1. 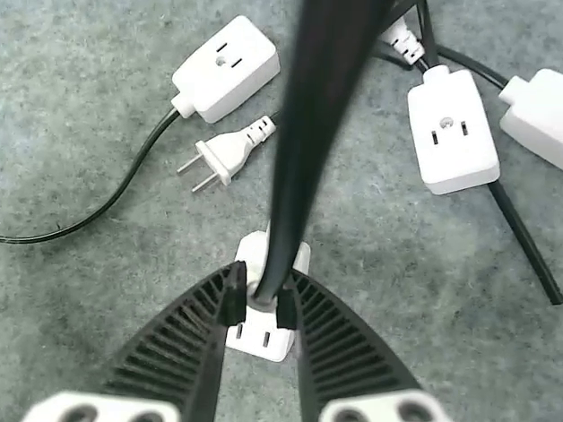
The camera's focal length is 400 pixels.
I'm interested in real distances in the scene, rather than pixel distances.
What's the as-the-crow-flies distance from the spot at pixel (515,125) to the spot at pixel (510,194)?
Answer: ~31 millimeters.
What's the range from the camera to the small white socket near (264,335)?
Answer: ~173 millimeters.
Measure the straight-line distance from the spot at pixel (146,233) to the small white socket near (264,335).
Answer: ~80 millimeters.
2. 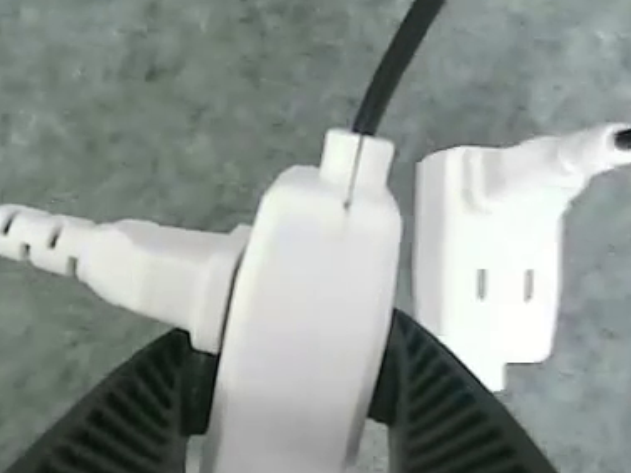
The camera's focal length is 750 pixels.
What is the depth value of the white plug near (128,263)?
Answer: ~122 millimeters.
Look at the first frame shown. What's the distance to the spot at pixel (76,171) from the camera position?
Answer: ~219 millimeters.
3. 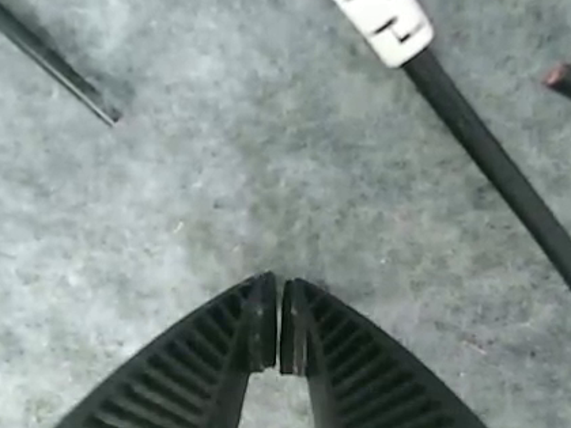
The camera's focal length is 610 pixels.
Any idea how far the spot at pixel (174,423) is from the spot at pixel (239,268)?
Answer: ~39 millimeters.
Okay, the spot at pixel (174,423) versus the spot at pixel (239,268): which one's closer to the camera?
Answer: The spot at pixel (174,423).
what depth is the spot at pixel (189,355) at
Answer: ~100 millimeters.
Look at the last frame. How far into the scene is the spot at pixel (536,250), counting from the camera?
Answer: ~116 millimeters.
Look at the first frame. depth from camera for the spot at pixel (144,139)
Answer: ~218 millimeters.
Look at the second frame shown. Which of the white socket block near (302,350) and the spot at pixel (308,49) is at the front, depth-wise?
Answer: The white socket block near (302,350).
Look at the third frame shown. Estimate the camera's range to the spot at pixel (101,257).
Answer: ~123 millimeters.
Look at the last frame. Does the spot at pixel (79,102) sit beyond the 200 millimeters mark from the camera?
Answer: No.
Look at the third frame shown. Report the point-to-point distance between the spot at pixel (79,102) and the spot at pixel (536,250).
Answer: ~89 millimeters.
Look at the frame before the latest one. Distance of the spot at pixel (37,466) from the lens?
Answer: ~90 millimeters.
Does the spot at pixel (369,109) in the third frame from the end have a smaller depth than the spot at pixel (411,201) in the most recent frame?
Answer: No.
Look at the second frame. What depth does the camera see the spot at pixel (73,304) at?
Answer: ~170 millimeters.
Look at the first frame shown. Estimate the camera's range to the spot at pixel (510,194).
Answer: ~185 millimeters.
